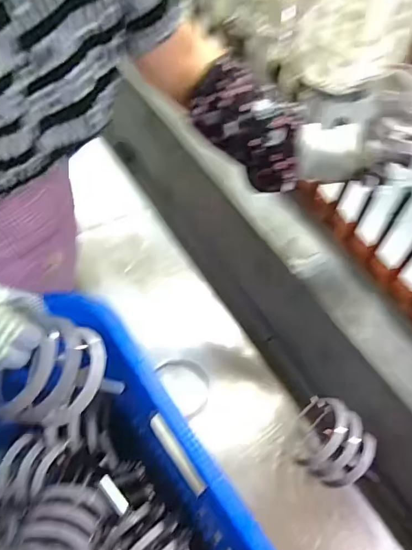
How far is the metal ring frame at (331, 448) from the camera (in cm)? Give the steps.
Edges: (334, 397), (334, 488)
Real span ~ 14.0 cm
Span in the image = 488 - 397 = 91 px
Focal length ~ 430 px
Distance = focal length * real span / span in the image = 430 * 14.0 / 91 = 66.2 cm
